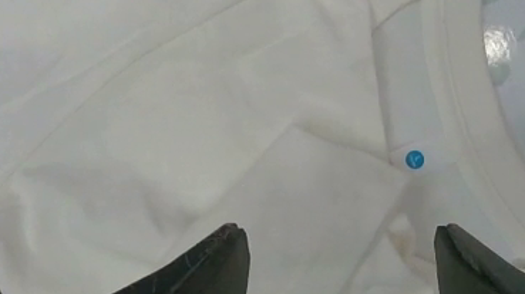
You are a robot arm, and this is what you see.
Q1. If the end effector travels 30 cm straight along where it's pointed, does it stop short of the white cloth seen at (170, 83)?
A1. No.

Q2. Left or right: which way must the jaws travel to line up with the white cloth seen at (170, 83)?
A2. Left.

